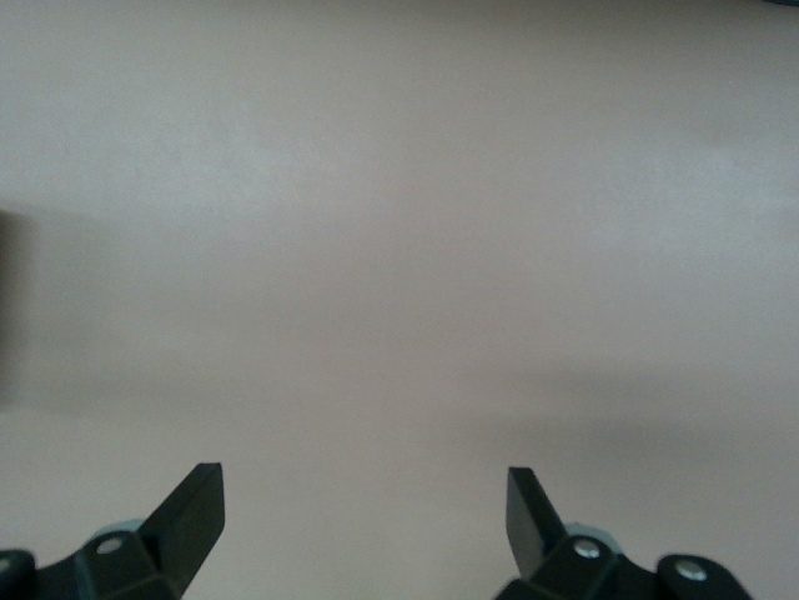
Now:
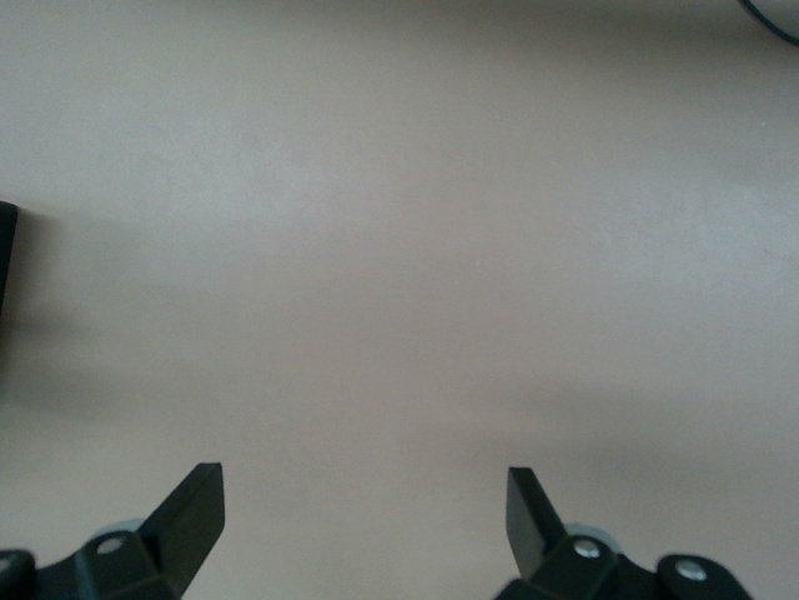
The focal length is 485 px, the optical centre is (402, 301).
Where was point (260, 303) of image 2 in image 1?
[236, 289]
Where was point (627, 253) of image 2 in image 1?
[599, 220]
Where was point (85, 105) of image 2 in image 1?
[46, 99]
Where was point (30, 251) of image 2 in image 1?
[4, 250]
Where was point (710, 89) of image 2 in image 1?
[677, 48]
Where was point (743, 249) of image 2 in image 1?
[715, 210]
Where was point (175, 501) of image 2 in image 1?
on the gripper
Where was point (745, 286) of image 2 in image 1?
[719, 248]
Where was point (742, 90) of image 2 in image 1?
[709, 48]
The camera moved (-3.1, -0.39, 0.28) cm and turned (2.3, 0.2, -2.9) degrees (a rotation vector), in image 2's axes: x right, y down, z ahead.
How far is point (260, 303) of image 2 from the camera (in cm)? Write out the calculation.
Same point in image 1: (236, 289)
Lens distortion: small
With the camera's turn undone = (236, 289) rotated by (-2.3, -0.2, 2.9) degrees = (235, 300)
Parallax in x = 235 - 260 = -25 px
Pixels from centre = 235 - 402 = -167 px
Depth = (focal length * move right - pixels from centre * move ahead) / parallax = (485 * (-3.1) - (-167) * 0.28) / (-25) = (-1503.5 - (-46.76)) / (-25) = -1456.74 / (-25) = 58.3 cm
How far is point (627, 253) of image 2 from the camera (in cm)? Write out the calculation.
Same point in image 1: (599, 220)
Lens distortion: small
With the camera's turn undone = (599, 220) rotated by (-2.3, -0.2, 2.9) degrees = (599, 250)
Parallax in x = 599 - 627 = -28 px
Pixels from centre = 599 - 402 = 197 px
Depth = (focal length * move right - pixels from centre * move ahead) / parallax = (485 * (-3.1) - 197 * 0.28) / (-28) = (-1503.5 - 55.16) / (-28) = -1558.66 / (-28) = 55.7 cm
